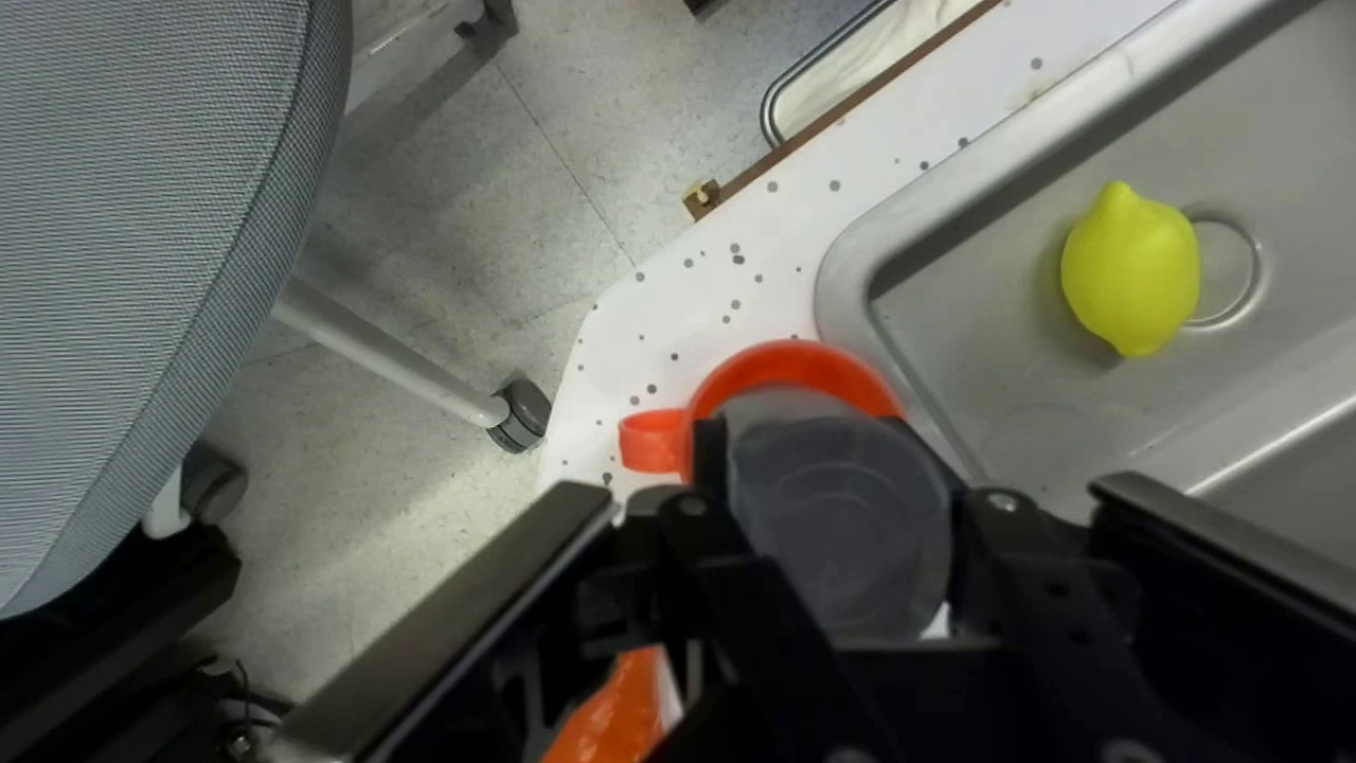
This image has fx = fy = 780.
width (the yellow lemon seen at (1131, 252)) (mm) = 45
